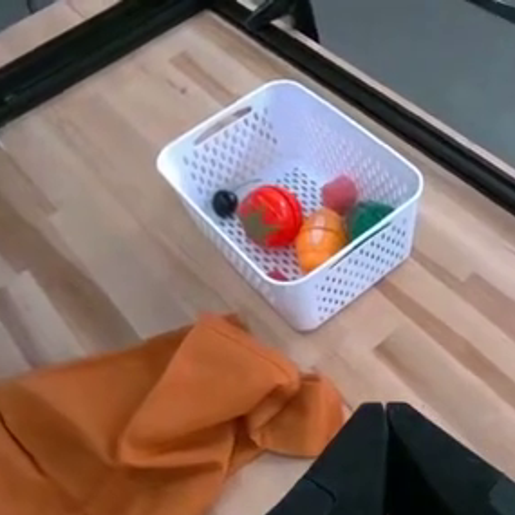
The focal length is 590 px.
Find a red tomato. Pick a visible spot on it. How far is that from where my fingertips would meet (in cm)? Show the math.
Where the fingertips would meet: pixel (394, 426), depth ≈ 10.9 cm
Red tomato: pixel (270, 208), depth ≈ 49.3 cm
Forward = object depth − fingertip depth = 49.3 − 10.9 = 38.4 cm
Right of the fingertips ≈ -6.6 cm
Down from the fingertips ≈ -11.6 cm
Distance = √(forward² + right² + down²) = √(38.4² + (-6.6)² + (-11.6)²) = 40.7 cm
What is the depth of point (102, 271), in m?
0.544
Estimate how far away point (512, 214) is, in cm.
52.5
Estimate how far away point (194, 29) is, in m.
0.728
